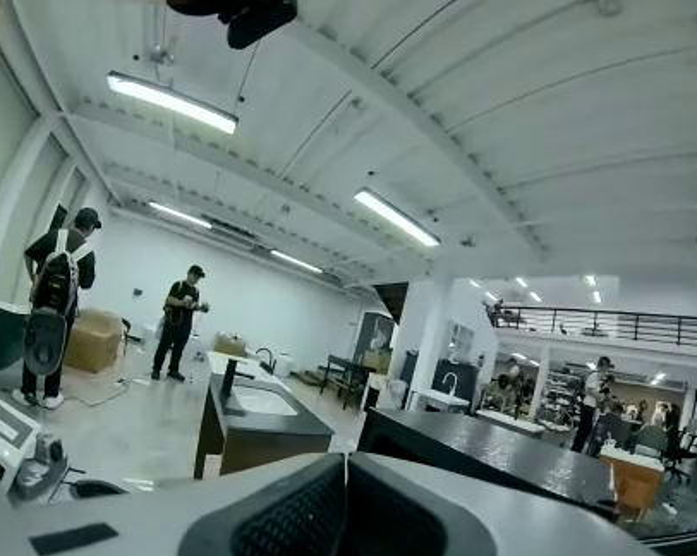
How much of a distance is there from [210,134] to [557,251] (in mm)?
4459

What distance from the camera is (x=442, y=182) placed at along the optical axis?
8.465 feet

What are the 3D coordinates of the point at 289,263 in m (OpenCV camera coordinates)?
(-1.263, -0.328, 5.490)

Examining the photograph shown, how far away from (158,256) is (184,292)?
7.458 feet

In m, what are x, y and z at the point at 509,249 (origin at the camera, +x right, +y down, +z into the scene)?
(2.252, -0.461, 3.345)

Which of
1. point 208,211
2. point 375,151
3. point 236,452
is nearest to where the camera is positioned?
point 236,452

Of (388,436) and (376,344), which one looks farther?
(376,344)

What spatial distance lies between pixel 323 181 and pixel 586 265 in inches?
135.76

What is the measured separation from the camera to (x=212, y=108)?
6.027 feet

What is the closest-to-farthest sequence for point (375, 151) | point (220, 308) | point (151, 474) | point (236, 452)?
point (236, 452)
point (151, 474)
point (375, 151)
point (220, 308)

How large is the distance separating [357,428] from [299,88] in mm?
4079

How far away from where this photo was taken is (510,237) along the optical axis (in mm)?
3045

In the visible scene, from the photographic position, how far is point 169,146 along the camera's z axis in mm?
2624

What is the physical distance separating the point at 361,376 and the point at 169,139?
4.866 metres

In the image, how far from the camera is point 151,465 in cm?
121.9

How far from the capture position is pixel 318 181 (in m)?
3.187

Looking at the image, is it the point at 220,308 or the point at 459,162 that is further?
the point at 220,308

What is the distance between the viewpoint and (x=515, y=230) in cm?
254.8

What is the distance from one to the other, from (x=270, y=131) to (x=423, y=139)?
154.1 cm

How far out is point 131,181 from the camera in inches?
145.56

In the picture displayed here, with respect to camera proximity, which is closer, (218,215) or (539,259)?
(539,259)

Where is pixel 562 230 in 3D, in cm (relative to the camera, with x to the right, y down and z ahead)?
(243.5, -63.1, 250.4)

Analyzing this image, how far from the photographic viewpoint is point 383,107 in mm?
1691
